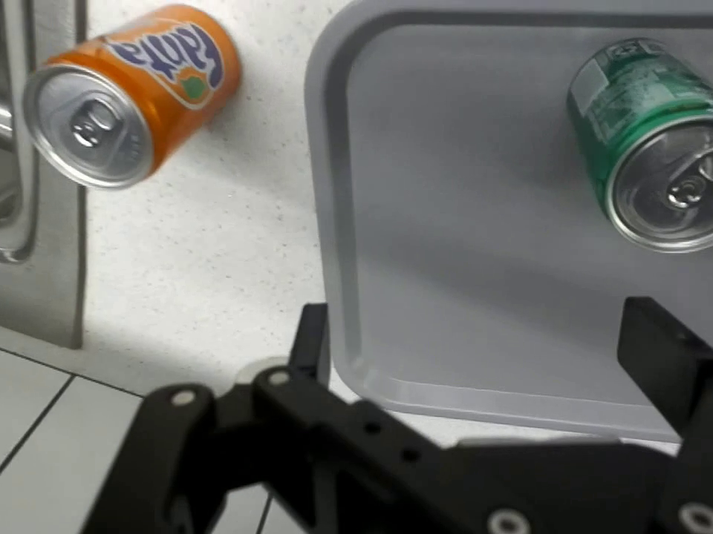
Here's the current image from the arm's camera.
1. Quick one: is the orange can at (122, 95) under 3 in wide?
yes
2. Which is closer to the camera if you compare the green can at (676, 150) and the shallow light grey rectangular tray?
The green can, by the look of it.
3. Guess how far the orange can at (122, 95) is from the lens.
8.3 in or so.
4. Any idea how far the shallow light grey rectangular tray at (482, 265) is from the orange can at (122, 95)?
~9.0 in
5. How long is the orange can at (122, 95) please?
around 4.3 in
